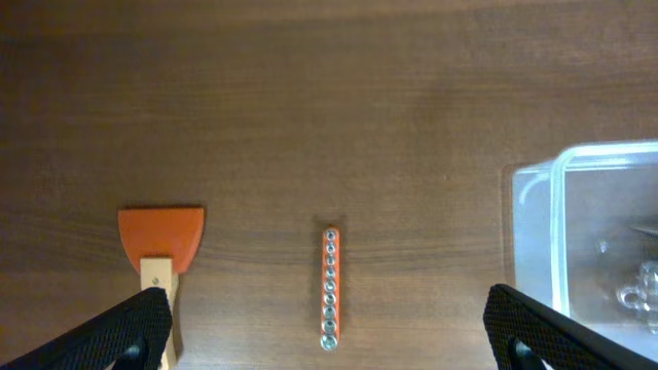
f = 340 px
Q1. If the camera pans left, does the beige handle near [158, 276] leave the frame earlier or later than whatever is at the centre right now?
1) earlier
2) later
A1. 2

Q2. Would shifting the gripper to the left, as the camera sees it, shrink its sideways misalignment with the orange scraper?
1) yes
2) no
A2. 1

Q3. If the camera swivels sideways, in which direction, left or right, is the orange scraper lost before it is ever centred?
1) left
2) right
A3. 2

